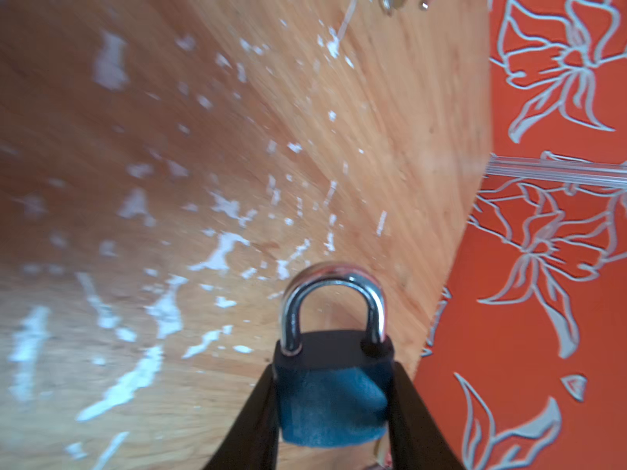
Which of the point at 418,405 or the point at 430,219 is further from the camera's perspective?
the point at 430,219

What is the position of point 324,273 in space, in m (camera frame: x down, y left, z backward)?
(0.010, -0.003, -0.075)

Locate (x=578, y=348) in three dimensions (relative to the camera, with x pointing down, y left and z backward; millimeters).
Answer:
(206, -515, -484)

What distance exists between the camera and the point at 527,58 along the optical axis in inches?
18.13

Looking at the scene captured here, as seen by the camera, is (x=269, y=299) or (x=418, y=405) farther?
(x=269, y=299)

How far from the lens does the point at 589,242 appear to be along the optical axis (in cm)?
53.5

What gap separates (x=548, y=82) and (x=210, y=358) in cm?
70.1

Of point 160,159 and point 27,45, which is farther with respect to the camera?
point 160,159

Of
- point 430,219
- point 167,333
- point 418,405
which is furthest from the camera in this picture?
point 430,219

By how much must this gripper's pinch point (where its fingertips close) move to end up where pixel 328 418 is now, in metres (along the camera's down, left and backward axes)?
(0.006, 0.001, 0.011)

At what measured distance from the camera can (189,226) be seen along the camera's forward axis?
146 millimetres

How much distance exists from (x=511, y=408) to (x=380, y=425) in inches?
24.33

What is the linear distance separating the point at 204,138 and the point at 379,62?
0.586 ft

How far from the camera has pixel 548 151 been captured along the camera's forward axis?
60.0cm

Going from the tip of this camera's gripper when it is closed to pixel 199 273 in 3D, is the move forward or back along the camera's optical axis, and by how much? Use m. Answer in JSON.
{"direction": "forward", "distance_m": 0.061}

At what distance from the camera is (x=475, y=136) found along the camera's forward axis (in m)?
0.51

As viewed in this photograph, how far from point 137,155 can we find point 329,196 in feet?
0.45

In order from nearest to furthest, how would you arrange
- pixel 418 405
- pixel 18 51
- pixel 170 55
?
1. pixel 418 405
2. pixel 18 51
3. pixel 170 55

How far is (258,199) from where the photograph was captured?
6.82 inches

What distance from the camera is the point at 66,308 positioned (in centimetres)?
11.9

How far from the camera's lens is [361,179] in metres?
0.25

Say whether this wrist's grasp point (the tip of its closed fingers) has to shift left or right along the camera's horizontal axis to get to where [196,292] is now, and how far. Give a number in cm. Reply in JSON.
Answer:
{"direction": "left", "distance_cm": 7.3}

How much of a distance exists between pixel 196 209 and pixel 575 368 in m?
0.70

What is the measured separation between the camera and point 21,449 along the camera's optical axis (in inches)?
4.71

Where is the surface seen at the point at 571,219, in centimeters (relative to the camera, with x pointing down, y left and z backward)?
(-3.4, -59.8, -57.0)

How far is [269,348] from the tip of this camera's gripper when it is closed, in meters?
0.13

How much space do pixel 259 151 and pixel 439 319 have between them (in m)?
0.64
